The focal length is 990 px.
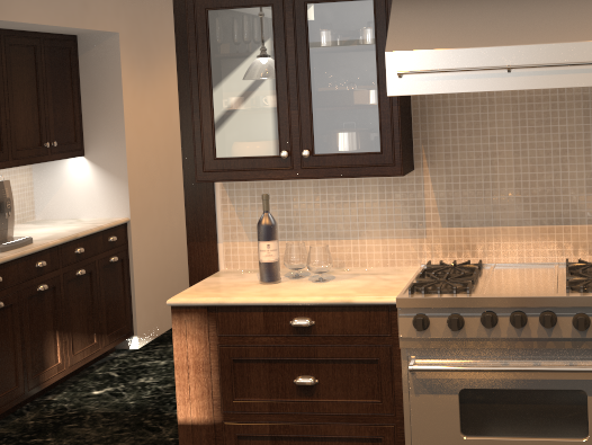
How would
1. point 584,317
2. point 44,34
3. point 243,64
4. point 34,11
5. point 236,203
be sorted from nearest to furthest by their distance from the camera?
point 584,317
point 243,64
point 236,203
point 34,11
point 44,34

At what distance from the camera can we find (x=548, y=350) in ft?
12.1

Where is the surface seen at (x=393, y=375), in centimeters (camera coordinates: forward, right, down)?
(388, 38, 59)

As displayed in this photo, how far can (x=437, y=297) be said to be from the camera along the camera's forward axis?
146 inches

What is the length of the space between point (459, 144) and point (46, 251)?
2738mm

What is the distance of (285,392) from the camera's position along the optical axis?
13.2 ft

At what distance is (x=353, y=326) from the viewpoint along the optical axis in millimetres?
3889

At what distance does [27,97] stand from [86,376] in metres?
1.77

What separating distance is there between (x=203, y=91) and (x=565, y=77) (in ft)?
5.06

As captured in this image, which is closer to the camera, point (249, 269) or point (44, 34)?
point (249, 269)

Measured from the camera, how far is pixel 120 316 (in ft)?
22.5

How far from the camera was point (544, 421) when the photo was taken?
3.74m

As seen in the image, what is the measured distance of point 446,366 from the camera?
375cm

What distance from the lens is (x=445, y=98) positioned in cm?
427

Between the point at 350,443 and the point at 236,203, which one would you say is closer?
the point at 350,443

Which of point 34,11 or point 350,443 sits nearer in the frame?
point 350,443

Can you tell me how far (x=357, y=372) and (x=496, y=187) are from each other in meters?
1.02

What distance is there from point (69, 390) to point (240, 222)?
2.14 metres

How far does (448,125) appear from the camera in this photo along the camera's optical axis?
428 centimetres

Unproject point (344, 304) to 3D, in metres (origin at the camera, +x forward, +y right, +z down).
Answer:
(3.89, 0.19, 0.32)

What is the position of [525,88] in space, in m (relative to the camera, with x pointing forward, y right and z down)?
(3.59, 0.84, -0.49)

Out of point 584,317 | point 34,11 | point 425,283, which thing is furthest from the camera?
point 34,11

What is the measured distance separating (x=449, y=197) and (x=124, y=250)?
125 inches
